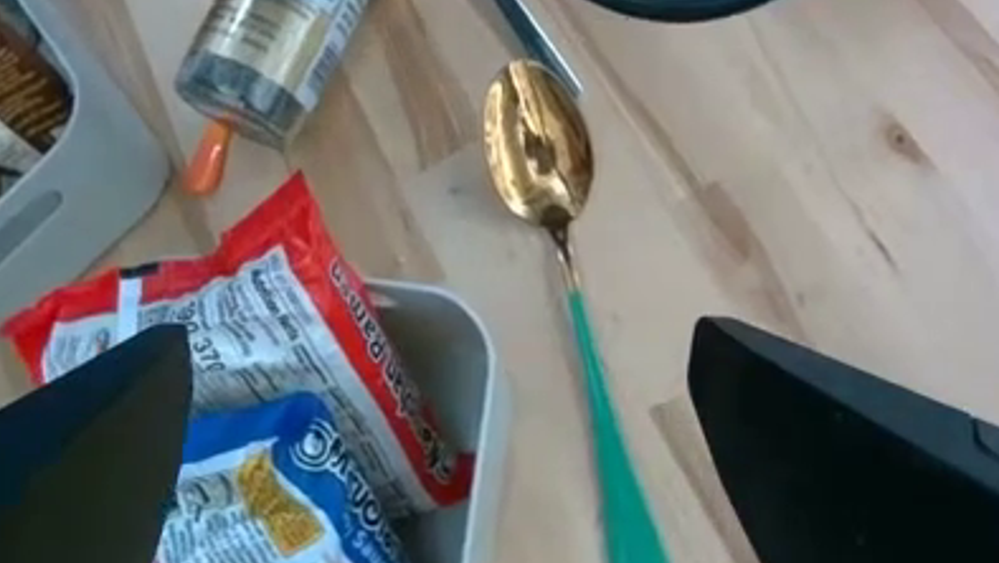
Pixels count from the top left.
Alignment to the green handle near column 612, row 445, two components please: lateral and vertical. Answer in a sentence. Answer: The move is 7.3 centimetres right and 12.4 centimetres down.
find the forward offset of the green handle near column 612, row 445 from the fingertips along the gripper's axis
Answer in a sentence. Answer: I'd say 15.7 centimetres.
